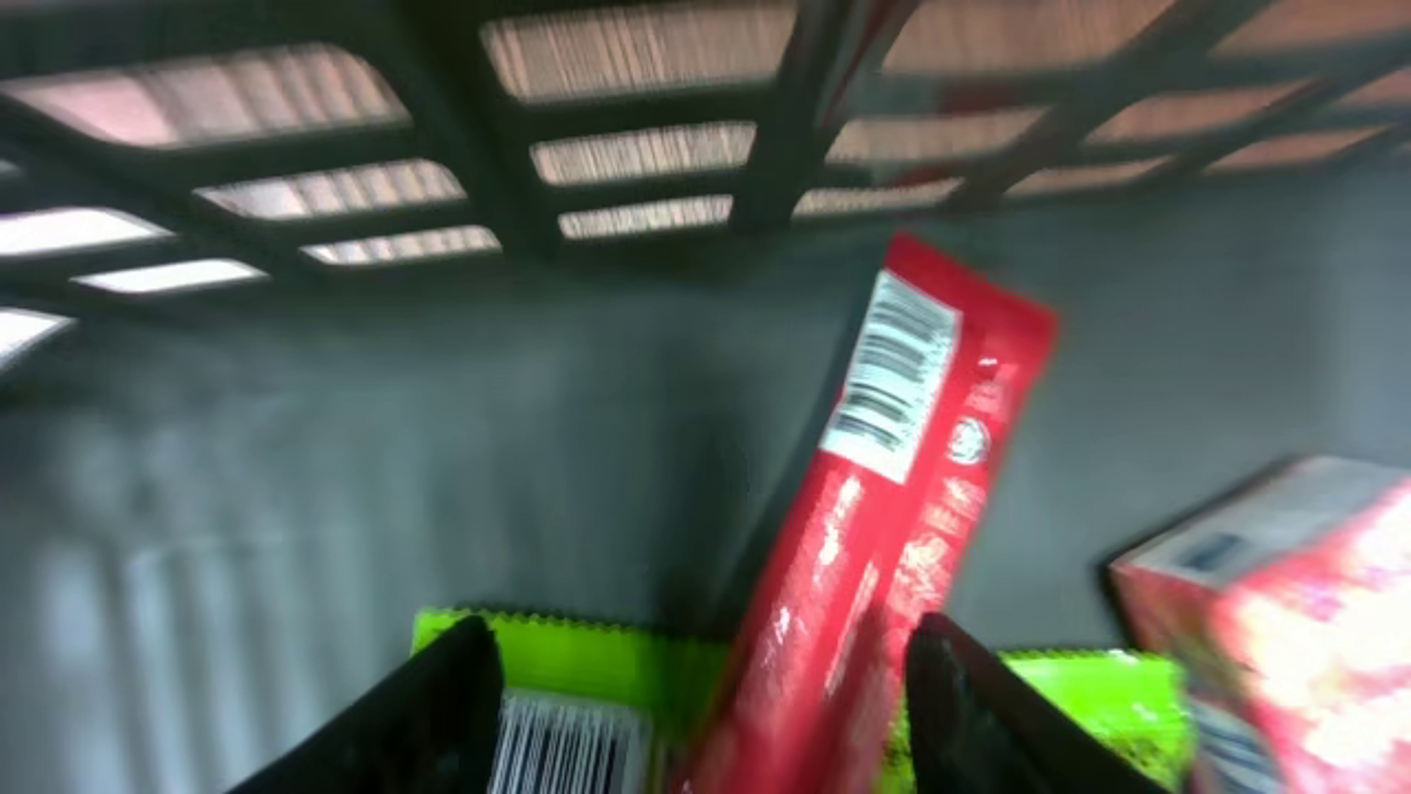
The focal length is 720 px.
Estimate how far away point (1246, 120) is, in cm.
10.2
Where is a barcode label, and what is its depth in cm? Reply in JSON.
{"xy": [905, 353], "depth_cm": 12.1}
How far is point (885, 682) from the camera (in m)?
0.116
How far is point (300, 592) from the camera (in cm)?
13.3
